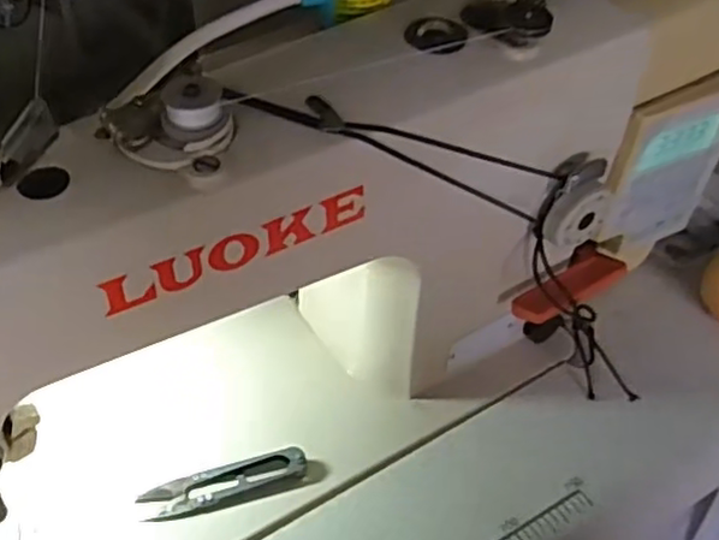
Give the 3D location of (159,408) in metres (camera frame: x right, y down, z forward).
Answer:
(-0.129, 0.089, 0.493)

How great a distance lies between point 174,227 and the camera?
1.046ft

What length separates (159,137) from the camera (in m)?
0.334

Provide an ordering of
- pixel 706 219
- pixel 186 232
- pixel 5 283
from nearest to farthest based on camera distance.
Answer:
pixel 5 283 < pixel 186 232 < pixel 706 219

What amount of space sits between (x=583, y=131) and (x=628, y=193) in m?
0.067

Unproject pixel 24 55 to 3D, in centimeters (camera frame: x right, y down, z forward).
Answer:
(-89.2, -56.9, 205.4)

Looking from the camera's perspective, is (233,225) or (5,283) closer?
(5,283)

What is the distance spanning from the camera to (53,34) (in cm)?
199.3

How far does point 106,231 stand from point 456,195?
0.574ft

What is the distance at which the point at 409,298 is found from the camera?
45.0 cm

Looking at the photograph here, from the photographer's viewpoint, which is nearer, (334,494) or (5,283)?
(5,283)

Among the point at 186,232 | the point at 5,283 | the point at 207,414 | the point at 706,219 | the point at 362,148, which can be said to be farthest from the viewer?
the point at 706,219

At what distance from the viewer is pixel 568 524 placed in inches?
18.18

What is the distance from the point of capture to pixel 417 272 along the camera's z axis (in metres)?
0.432

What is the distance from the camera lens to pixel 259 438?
492 millimetres

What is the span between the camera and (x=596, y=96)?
432mm

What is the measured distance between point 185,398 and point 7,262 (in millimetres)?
230

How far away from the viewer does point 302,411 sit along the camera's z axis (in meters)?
0.497

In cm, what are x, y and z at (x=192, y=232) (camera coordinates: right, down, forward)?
(-7.0, -1.5, 32.5)

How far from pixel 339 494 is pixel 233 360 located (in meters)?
0.114

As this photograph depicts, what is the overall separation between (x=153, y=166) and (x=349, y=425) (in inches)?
9.23

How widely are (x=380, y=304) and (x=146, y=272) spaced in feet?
0.614

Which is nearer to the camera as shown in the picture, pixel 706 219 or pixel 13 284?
pixel 13 284
